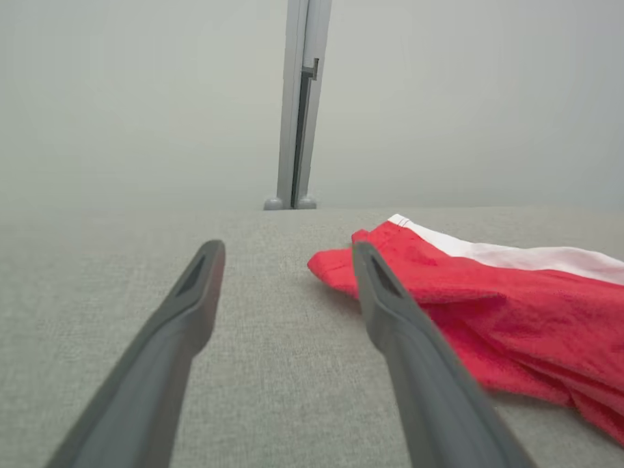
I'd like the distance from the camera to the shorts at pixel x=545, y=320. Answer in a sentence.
In this image, the depth of the shorts at pixel x=545, y=320 is roughly 19.1 cm.
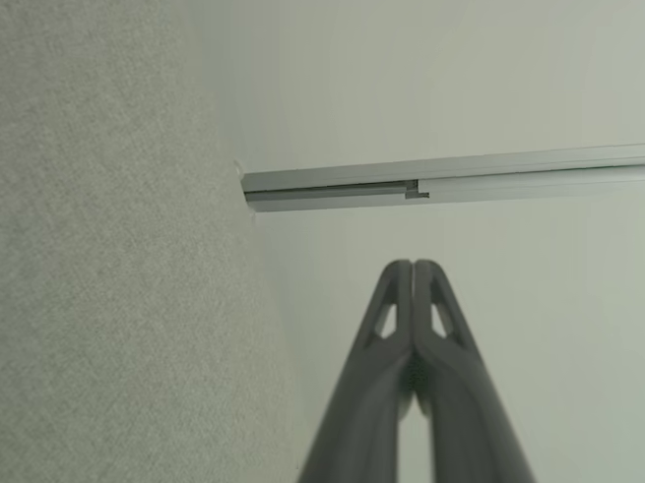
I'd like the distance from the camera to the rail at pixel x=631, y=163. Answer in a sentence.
In this image, the depth of the rail at pixel x=631, y=163 is roughly 57.6 cm.
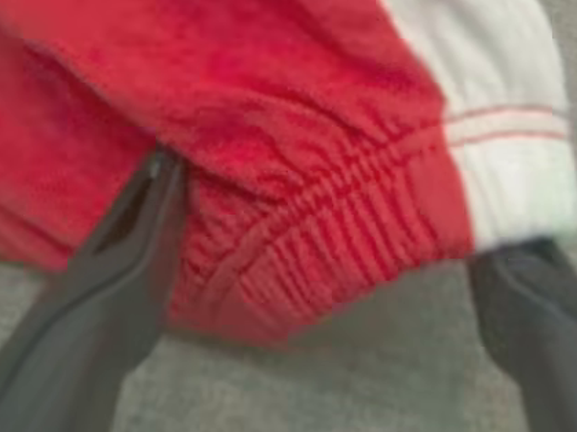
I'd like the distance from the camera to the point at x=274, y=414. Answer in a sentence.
In this image, the depth of the point at x=274, y=414 is roughly 12.9 cm.
